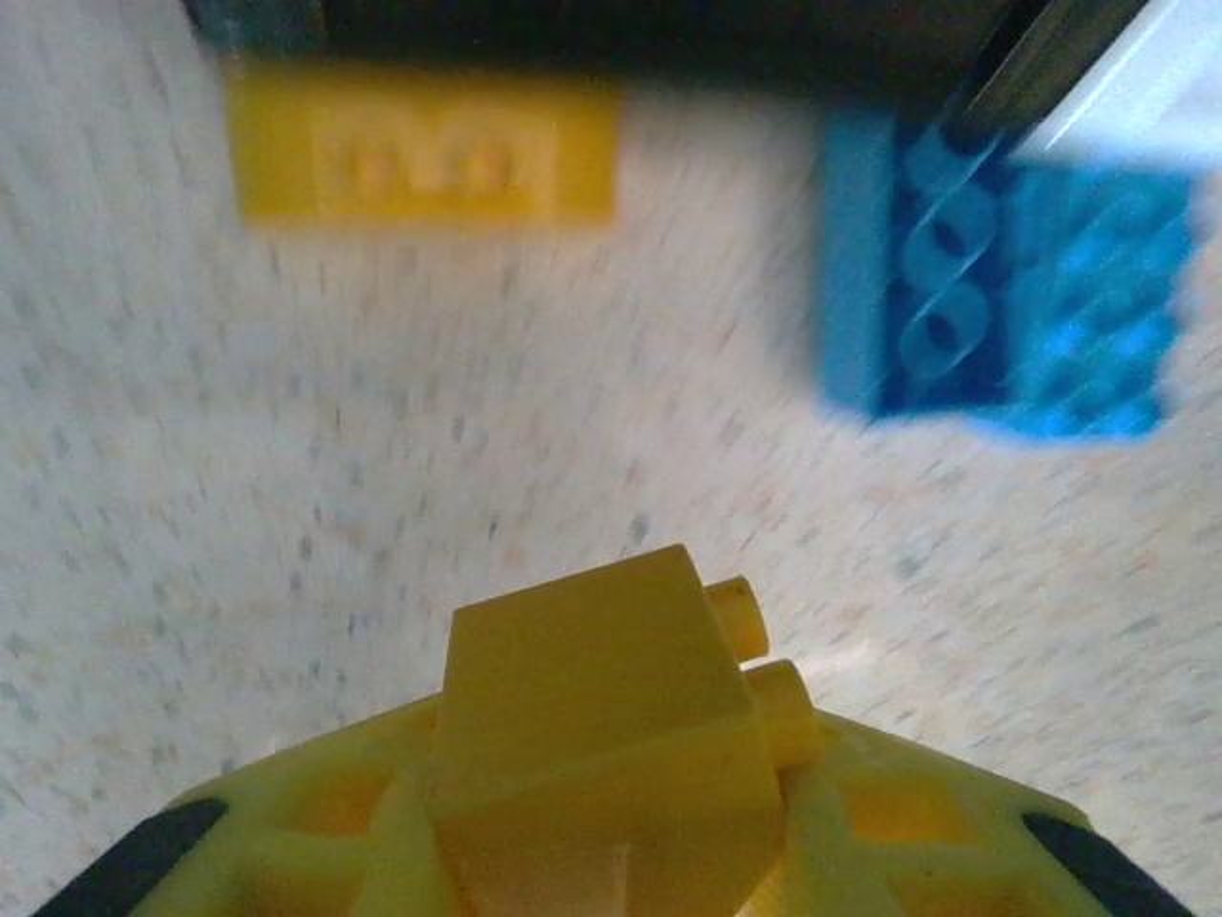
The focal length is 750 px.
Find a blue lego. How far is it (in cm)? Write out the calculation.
Pixel: (999, 287)
Opposite edges: (824, 258), (1169, 308)
Apparent span = √((1169 − 824)² + (308 − 258)²) = 349 px
True span ≈ 6.6 cm
Distance from the camera = focal length × true span / apparent span = 750 × 6.6 / 349 = 14.2 cm
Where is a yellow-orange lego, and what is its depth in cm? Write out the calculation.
Pixel: (346, 144)
Opposite edges: (232, 141), (617, 151)
Apparent span = √((617 − 232)² + (151 − 141)²) = 385 px
True span ≈ 5.9 cm
Distance from the camera = focal length × true span / apparent span = 750 × 5.9 / 385 = 11.5 cm
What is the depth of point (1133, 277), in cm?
13.5
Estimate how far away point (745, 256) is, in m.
0.14
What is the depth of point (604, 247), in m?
0.14
